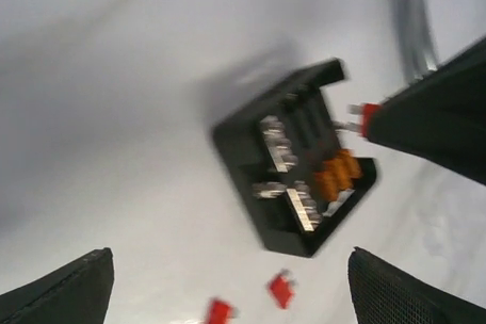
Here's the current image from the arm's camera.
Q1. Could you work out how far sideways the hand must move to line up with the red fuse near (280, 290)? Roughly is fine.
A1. right by 0.04 metres

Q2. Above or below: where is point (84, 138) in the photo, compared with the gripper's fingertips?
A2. above

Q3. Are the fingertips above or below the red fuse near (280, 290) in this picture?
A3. above

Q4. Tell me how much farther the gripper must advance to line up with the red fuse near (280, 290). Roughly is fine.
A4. 0.04 metres

